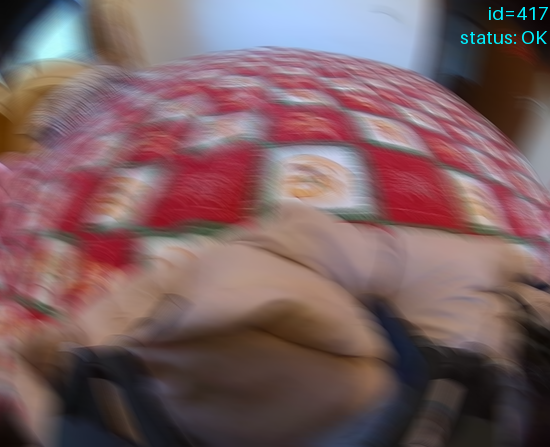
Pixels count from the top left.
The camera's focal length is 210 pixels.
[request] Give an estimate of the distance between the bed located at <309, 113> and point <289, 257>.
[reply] 21.4 cm
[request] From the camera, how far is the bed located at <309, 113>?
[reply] 22.5 cm
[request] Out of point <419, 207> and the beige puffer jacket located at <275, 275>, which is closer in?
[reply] the beige puffer jacket located at <275, 275>
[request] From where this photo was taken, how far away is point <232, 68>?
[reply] 41.8 cm
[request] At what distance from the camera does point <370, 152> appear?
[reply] 17.6 cm
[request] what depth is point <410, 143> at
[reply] 19.3 cm
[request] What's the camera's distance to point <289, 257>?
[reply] 8.4 cm
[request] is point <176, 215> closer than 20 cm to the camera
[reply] yes
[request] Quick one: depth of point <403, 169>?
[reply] 16.4 cm
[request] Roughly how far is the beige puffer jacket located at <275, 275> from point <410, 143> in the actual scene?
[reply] 23.1 cm
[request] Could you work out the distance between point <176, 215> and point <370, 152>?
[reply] 17.9 cm
